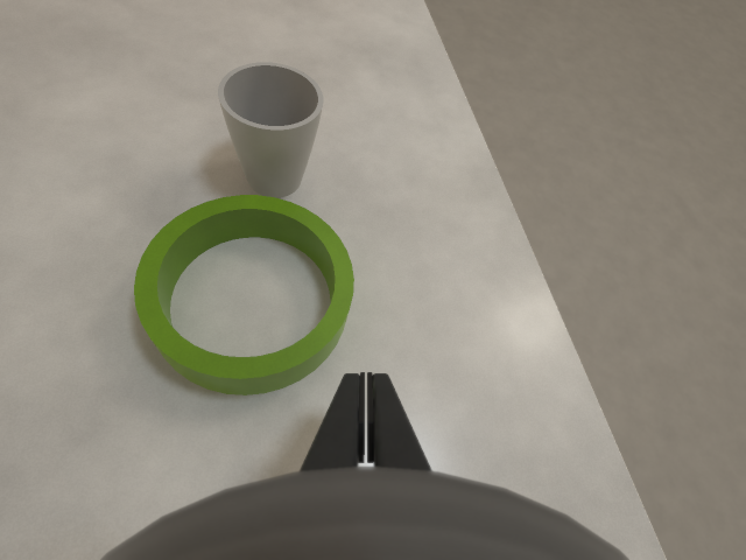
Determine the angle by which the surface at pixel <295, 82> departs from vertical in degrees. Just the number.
5
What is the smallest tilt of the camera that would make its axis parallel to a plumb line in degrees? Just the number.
32
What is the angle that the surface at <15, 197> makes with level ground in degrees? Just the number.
0
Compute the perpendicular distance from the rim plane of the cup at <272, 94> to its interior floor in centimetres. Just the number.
5
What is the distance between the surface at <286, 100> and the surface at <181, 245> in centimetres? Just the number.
10
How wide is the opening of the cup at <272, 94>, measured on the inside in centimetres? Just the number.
4
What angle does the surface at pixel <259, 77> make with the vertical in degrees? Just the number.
6
